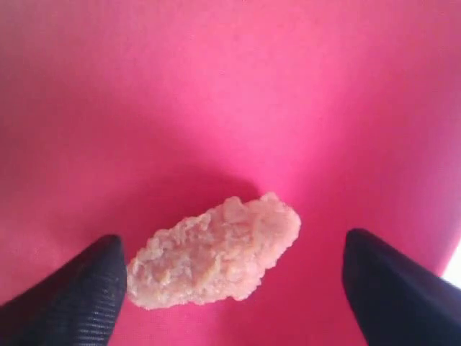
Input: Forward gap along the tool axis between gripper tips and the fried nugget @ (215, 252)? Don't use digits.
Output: fourteen millimetres
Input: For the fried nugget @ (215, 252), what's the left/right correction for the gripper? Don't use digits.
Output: left: seven millimetres
